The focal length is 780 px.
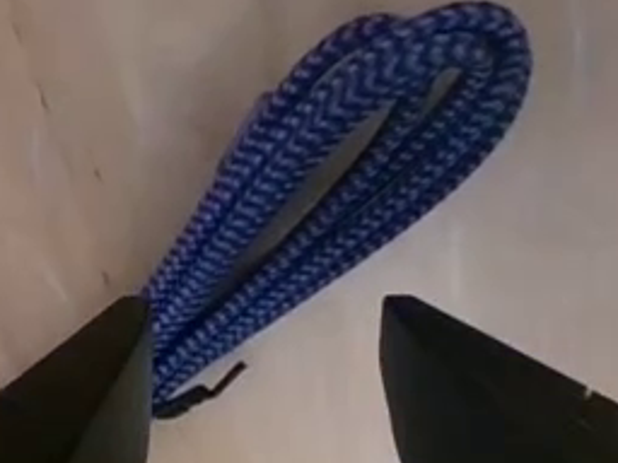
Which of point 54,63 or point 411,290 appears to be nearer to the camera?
point 54,63

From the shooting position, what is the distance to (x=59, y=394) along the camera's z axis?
0.073 m

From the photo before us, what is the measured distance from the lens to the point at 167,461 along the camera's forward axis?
160 millimetres

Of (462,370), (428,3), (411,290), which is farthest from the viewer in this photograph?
(411,290)

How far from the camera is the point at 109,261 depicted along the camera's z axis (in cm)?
13.1

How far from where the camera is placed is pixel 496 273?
0.453ft

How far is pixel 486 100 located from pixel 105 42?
5.4 centimetres

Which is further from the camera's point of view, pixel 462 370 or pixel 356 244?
pixel 356 244

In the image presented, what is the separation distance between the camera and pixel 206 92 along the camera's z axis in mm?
116

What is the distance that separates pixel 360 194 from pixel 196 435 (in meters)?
0.067

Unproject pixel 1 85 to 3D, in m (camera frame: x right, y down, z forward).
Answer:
(-0.047, -0.022, 0.112)

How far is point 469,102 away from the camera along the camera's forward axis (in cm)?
11.1

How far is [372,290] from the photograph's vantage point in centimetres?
13.8

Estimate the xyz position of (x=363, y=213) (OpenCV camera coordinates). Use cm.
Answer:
(0.8, -0.3, 11.9)

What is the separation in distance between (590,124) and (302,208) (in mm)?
45

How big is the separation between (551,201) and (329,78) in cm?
4.6

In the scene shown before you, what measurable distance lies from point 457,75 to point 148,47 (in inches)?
1.73

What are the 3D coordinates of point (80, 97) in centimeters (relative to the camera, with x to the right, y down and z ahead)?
(-3.5, -2.0, 11.4)

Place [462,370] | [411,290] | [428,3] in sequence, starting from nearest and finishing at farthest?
[462,370]
[428,3]
[411,290]

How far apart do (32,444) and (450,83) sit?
75mm

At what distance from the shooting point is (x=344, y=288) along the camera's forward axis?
0.451 ft

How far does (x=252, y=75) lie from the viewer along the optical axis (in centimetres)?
11.5
